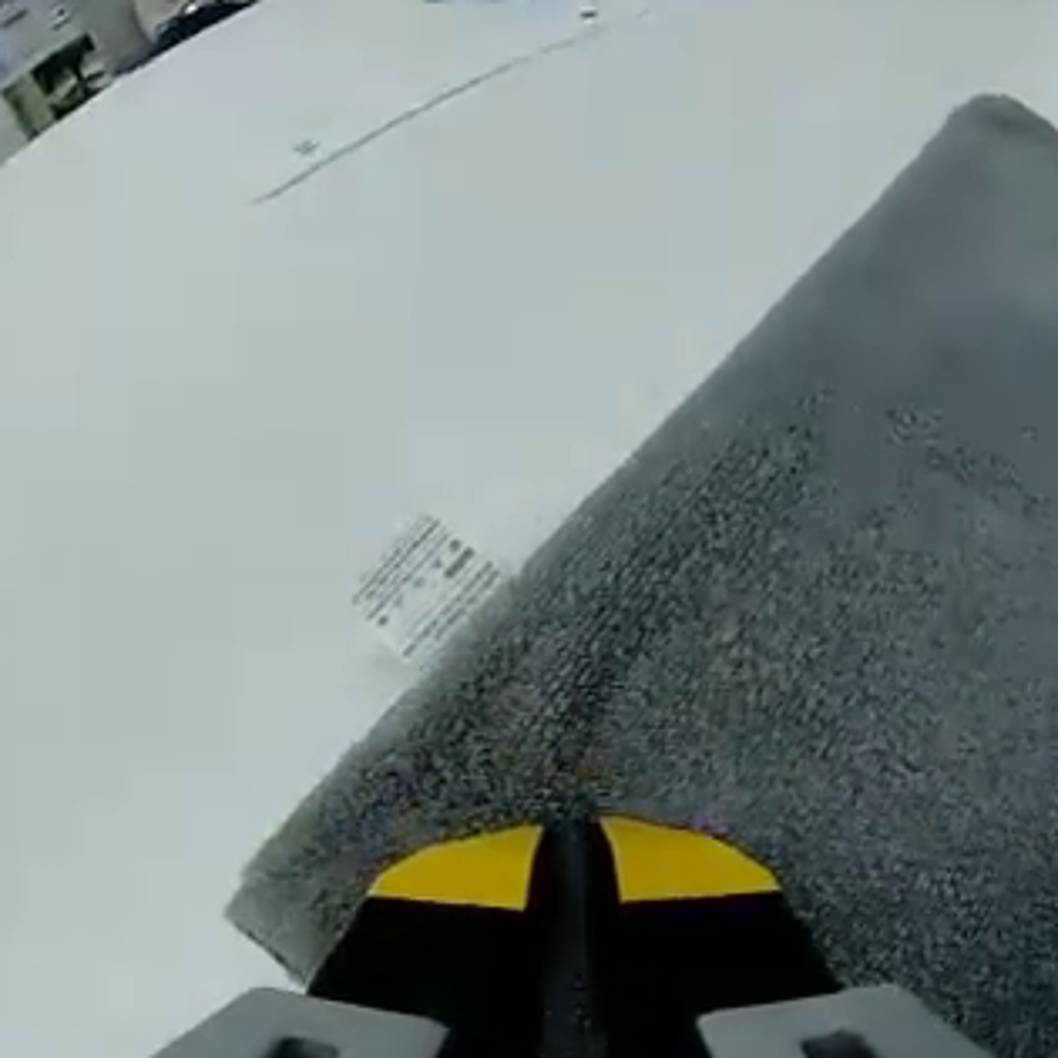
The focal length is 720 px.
**Question:** will need to grip the white label near <418, 592>, how wide is it
(Unit: metres) Just the number.
**Answer:** 0.025

**Question:** Checking: how far is the grey towel near <955, 609> from the white label near <418, 592> (metres)? Just the number.
**Answer:** 0.107

